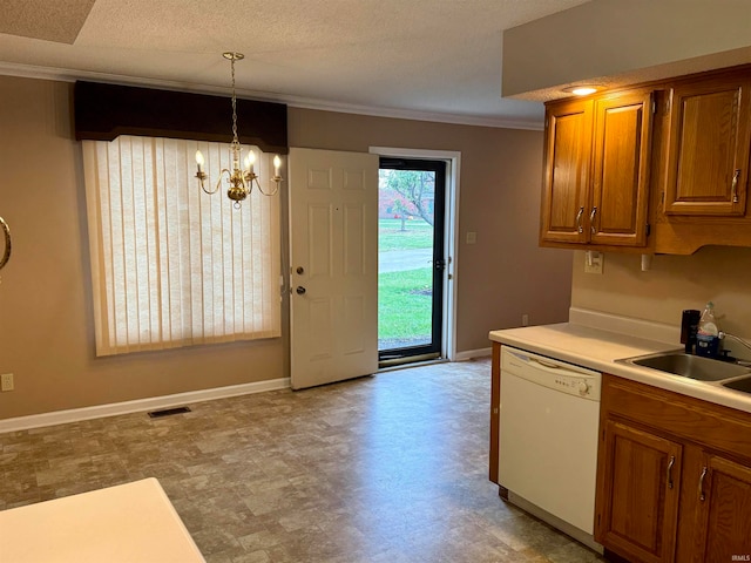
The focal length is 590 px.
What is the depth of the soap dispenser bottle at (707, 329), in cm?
259.6
